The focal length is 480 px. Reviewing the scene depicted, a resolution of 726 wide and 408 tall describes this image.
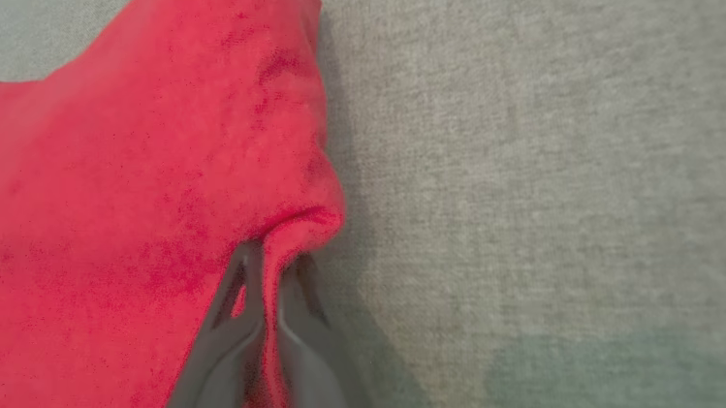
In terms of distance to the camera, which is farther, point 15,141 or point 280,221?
point 15,141

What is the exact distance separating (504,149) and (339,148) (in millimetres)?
41

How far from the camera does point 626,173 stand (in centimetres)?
10.8

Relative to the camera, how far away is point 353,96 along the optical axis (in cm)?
13.8

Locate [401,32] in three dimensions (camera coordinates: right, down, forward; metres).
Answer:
(0.010, -0.048, 0.140)

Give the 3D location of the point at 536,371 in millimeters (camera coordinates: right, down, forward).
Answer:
(33, 33, 101)

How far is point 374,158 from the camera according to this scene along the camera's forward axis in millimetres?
129

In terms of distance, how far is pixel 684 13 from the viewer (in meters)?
0.115

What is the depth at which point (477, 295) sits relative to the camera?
0.109 m

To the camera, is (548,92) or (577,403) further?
(548,92)

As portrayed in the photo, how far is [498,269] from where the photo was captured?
0.109m

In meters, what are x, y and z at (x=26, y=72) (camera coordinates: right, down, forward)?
(-0.181, -0.073, 0.228)

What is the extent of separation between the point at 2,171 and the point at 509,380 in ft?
0.468

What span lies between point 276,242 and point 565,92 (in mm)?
73

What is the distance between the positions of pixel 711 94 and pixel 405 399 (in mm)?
86

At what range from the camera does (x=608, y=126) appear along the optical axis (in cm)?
11.2

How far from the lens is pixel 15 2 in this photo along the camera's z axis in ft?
0.932

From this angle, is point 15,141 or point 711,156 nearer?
point 711,156

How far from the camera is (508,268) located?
0.109m

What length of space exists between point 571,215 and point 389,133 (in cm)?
4.7
